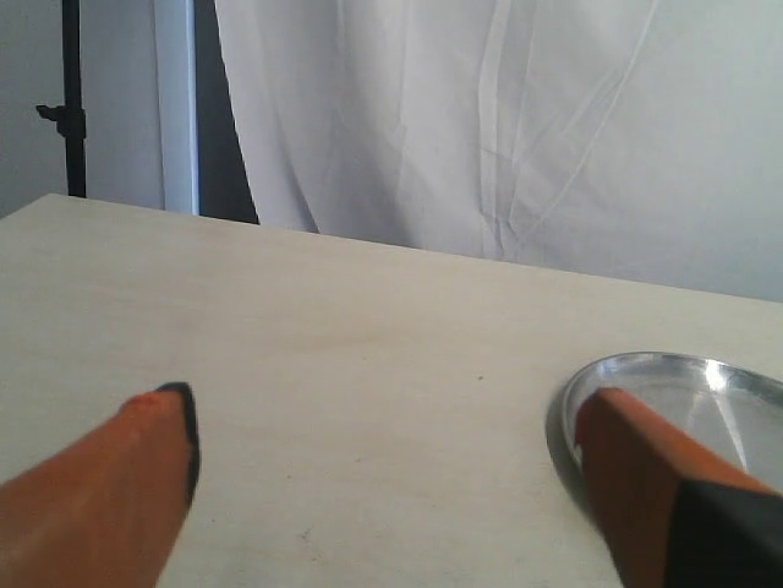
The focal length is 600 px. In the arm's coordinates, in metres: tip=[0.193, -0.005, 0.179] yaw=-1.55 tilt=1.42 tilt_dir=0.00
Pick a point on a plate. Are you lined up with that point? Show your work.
Plate: pixel (727, 404)
Where the gripper would land if lowered vertically: below the image
Offset right in the image ≈ 0.290 m
Offset up in the image ≈ 0.268 m
Image right, in the arm's axes = (cos(yaw), sin(yaw)) = (cos(-1.55), sin(-1.55)) = (0.021, -1.000)
Image up, in the arm's axes = (-sin(yaw), cos(yaw)) = (1.000, 0.021)
Move = offset right · image right + offset up · image up = 0.290 · (0.021, -1.000) + 0.268 · (1.000, 0.021) = (0.274, -0.284) m
New position = tip + move = (0.193, -0.005) + (0.274, -0.284) = (0.467, -0.289) m
Distance to move = √(0.274² + (-0.284)²) = 0.395 m
Lined up (within 0.02 m)? 0.395 ≥ 0.02, so no
